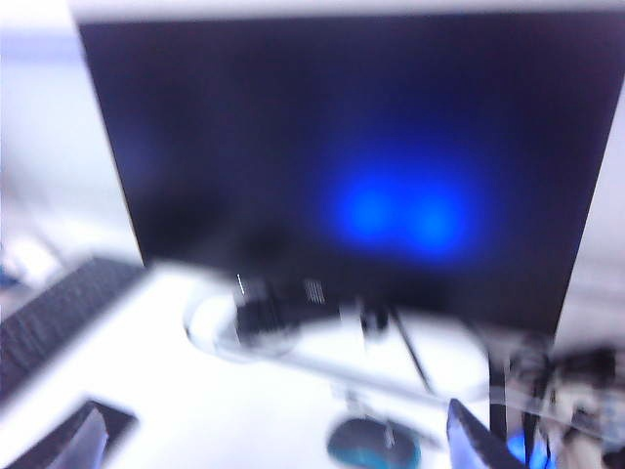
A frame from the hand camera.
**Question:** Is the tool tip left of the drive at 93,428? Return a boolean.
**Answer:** false

